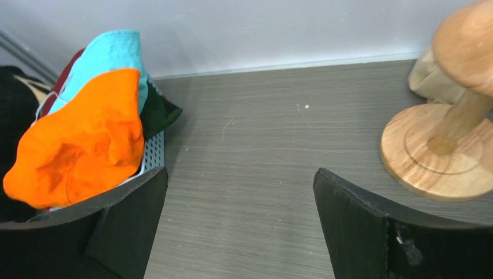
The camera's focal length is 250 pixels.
Scanning the photo bottom row first and moving up, which gets encountered later, the beige rag seen at x=429, y=78 or the orange bucket hat seen at x=81, y=139?
the beige rag
Which vertical rule-of-thirds line is the orange bucket hat seen at x=81, y=139 farther from: right or left?
right
If a cover slid in from the right edge of the image, would the dark green cap seen at x=157, y=113 be hidden after or before the beige rag seen at x=429, y=78?
after
From the camera's viewpoint, should the orange bucket hat seen at x=81, y=139 be moved left or right to close the sideways gap to the dark green cap seen at x=157, y=113?
right
If a level laser beam moves upward across the image from its bottom, which of the orange bucket hat seen at x=81, y=139 or the beige rag seen at x=429, y=78 does it cross first?
the orange bucket hat
Which direction, left or right, do you sweep the beige rag seen at x=429, y=78 to get it farther from the gripper, as the camera sees it?
right
